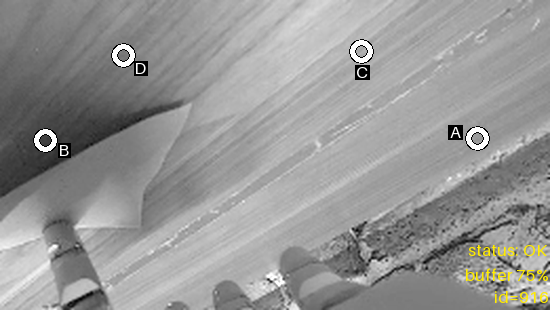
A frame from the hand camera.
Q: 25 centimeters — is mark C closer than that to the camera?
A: yes
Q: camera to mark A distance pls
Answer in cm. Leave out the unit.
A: 41.2
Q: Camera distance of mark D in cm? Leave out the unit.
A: 12.5
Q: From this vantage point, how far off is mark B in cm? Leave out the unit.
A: 13.3
